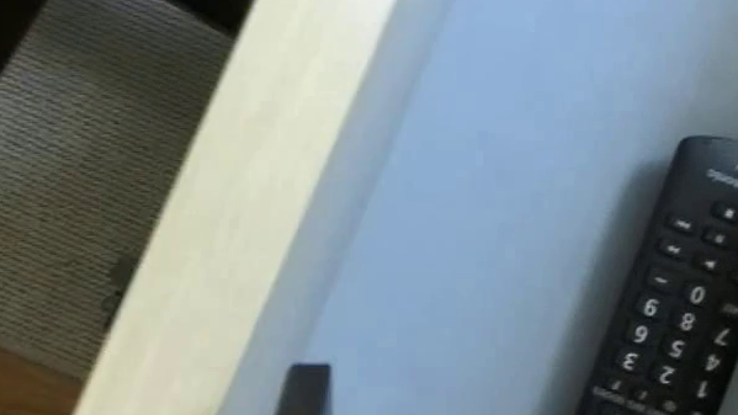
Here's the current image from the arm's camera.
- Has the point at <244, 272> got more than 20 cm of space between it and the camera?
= no
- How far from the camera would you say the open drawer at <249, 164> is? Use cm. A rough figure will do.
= 17
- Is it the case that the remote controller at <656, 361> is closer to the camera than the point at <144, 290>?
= no
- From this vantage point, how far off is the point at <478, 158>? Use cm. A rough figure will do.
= 36
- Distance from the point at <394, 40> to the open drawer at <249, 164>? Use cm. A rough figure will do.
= 5
